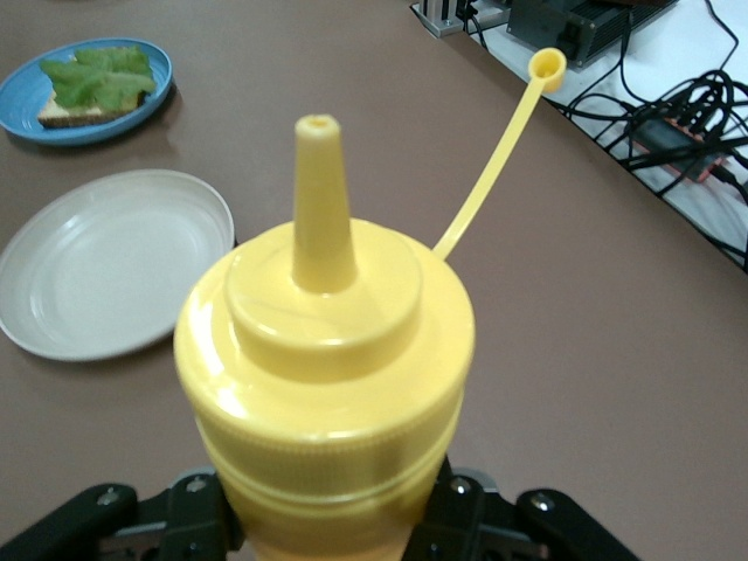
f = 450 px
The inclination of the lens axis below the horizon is 56°.
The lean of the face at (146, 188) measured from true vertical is 61°.
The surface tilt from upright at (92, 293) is 90°.
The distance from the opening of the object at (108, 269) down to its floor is 2 centimetres.
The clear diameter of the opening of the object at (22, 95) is 19 centimetres.
